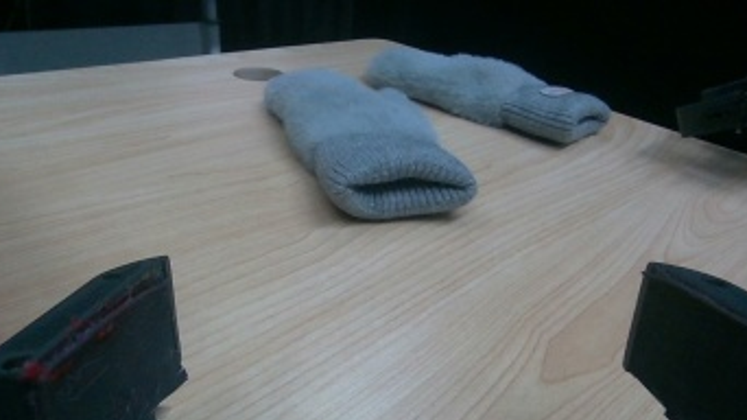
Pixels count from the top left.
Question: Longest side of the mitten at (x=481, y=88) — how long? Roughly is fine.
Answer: 21 centimetres

